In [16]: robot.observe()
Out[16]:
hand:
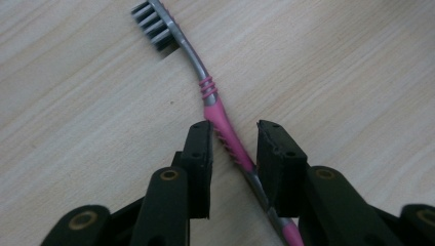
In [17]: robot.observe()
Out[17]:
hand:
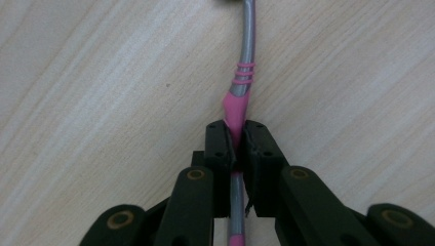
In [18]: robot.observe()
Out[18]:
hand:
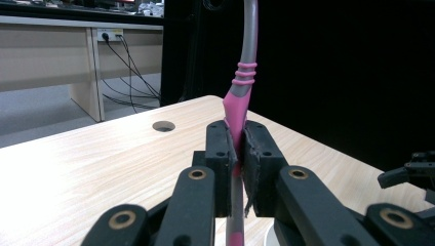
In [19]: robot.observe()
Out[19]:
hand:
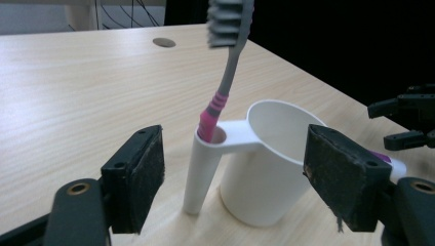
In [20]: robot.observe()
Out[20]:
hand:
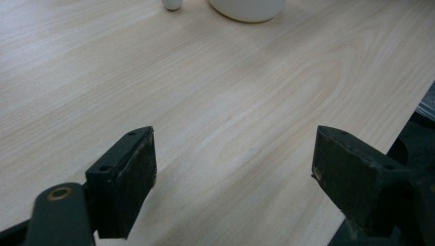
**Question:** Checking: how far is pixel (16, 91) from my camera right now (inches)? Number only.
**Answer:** 5.1

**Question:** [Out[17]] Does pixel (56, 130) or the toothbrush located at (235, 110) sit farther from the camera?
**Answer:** pixel (56, 130)

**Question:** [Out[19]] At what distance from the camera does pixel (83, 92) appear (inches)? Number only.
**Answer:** 11.6

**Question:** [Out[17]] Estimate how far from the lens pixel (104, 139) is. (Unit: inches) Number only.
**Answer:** 4.3

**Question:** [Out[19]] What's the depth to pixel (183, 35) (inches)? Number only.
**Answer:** 21.0

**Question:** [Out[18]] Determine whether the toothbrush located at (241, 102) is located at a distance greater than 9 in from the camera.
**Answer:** no

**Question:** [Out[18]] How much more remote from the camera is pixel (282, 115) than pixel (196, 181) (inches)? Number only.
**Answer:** 33.1

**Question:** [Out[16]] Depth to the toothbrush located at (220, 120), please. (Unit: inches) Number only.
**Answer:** 4.6

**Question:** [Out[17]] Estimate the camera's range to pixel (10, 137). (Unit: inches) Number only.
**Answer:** 4.3

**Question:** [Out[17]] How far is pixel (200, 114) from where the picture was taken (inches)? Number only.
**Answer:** 4.2

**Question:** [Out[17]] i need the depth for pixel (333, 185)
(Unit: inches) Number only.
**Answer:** 4.7

